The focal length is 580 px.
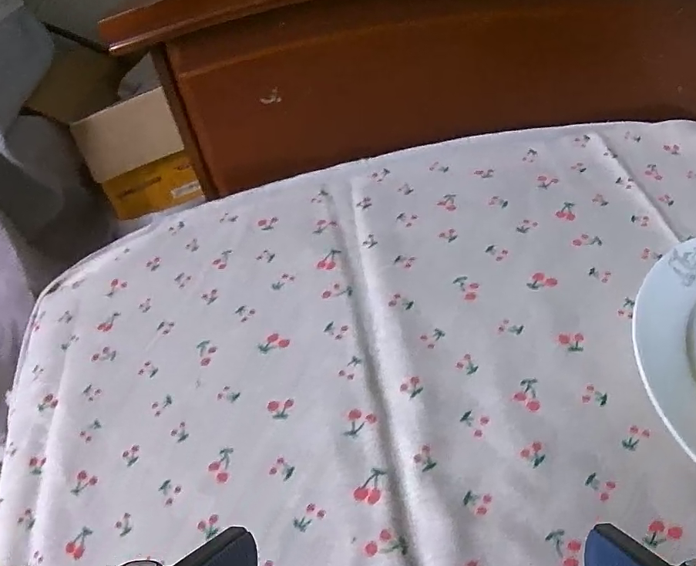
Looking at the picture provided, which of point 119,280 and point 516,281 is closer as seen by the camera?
point 516,281

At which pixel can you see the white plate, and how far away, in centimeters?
(669,338), 25.9 centimeters

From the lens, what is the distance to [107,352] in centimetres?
35.1

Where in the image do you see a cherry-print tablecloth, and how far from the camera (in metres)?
[344,363], 0.303 metres

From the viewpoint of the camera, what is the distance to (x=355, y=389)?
28.9cm

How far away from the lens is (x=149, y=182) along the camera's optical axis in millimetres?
587

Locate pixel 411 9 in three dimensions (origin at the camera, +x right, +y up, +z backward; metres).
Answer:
(0.037, 0.189, -0.363)

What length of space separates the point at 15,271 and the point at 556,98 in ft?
1.694

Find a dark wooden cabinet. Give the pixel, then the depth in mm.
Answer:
(436, 69), 397 mm

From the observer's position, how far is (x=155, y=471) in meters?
0.278

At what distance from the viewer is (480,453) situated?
0.816 ft

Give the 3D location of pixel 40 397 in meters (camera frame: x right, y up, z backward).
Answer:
(-0.205, -0.065, -0.336)

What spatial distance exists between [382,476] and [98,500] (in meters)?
0.154

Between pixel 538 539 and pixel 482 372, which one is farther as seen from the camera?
pixel 482 372

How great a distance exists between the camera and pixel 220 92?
39.7 centimetres

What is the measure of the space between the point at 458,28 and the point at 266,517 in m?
0.334

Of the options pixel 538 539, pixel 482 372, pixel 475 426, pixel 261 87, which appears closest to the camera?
pixel 538 539

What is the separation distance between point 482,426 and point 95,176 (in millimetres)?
480

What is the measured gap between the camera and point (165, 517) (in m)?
0.257

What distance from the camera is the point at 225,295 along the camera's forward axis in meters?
0.365
